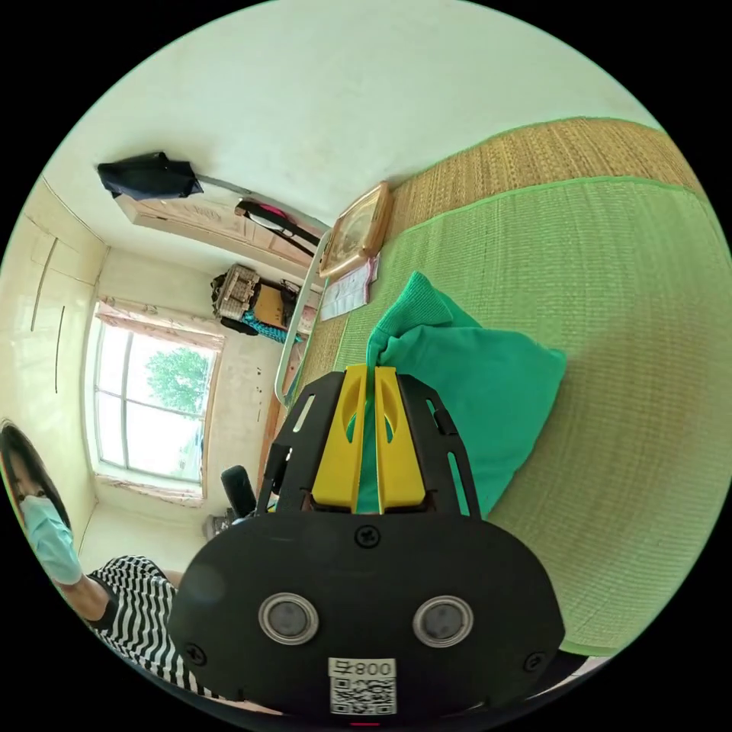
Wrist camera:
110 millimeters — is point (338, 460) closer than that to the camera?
yes
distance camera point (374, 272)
567 millimeters
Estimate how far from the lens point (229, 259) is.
1534 millimeters
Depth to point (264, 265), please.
1598 millimeters
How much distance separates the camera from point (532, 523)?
168 millimeters
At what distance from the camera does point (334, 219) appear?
859 millimeters
